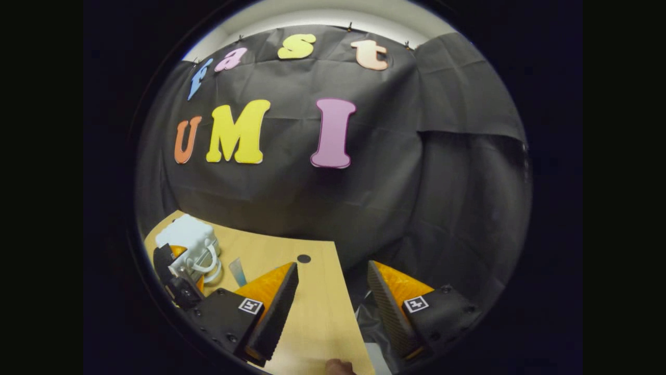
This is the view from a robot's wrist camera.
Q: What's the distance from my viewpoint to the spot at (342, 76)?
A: Roughly 55.4cm.
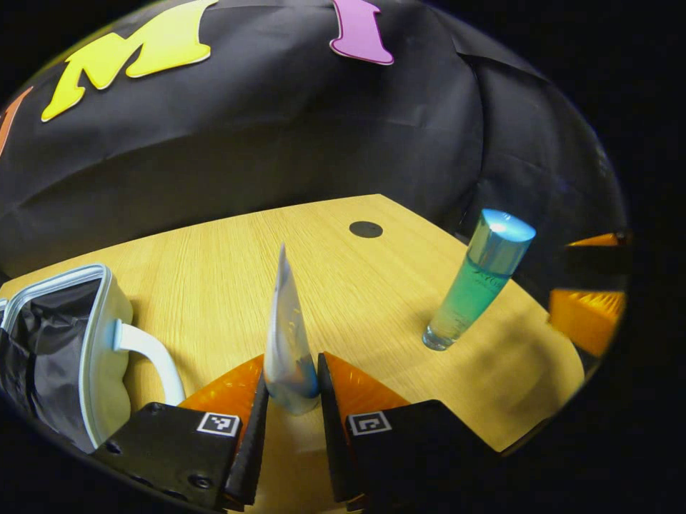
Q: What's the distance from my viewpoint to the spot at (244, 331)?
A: Roughly 18.1cm.
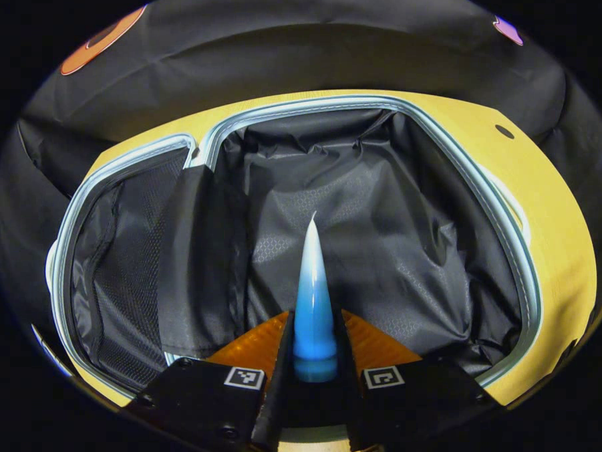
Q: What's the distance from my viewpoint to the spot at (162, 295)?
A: Roughly 9.5cm.
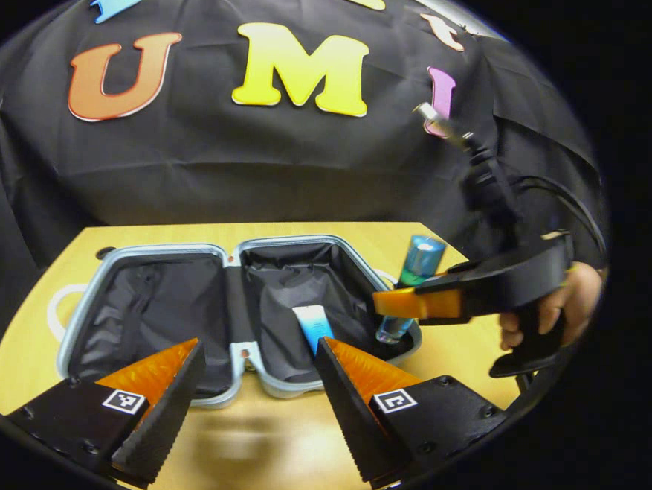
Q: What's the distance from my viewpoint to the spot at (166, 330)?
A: Roughly 21.4cm.
